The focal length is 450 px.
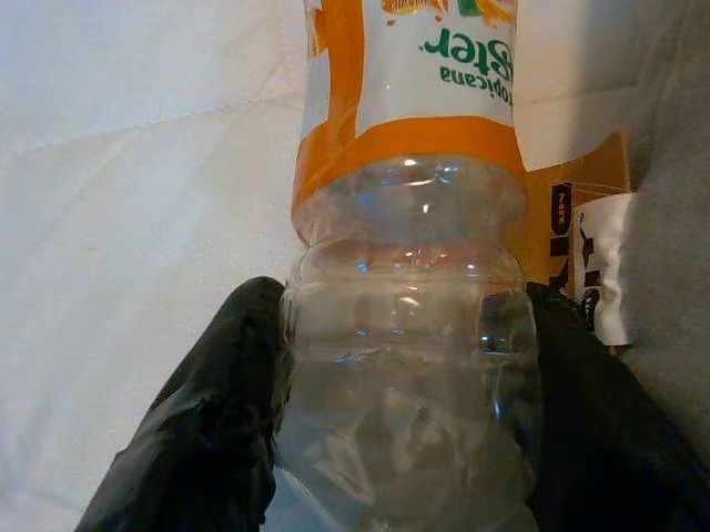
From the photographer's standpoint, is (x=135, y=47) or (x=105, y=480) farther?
(x=135, y=47)

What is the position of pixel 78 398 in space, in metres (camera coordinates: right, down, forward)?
(-0.070, 0.035, 0.115)

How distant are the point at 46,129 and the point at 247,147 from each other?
0.066 meters

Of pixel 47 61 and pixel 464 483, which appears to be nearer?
pixel 464 483

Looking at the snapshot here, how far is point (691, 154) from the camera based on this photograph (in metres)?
0.079

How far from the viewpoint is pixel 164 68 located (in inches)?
5.81

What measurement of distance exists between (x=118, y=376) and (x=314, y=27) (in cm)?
9.9

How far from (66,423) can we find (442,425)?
0.319 feet

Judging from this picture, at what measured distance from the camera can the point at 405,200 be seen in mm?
80

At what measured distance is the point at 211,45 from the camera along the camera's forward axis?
0.490ft

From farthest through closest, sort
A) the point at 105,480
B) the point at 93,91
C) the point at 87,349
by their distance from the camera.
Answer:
1. the point at 93,91
2. the point at 87,349
3. the point at 105,480

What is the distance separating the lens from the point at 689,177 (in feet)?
0.255

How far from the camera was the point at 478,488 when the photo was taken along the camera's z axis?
0.072 m

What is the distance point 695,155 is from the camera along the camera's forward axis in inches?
3.06

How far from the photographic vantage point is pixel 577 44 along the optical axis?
0.447 ft

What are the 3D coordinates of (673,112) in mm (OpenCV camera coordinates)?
(61, -28, 86)

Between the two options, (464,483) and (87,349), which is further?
(87,349)

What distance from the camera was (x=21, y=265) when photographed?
12.8 centimetres

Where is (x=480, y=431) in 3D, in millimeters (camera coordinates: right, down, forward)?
(21, 27, 72)

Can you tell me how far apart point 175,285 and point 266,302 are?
47 mm

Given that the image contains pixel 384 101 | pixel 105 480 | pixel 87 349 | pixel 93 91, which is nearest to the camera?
pixel 105 480

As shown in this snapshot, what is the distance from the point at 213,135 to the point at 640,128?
112 millimetres

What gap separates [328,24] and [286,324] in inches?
2.50
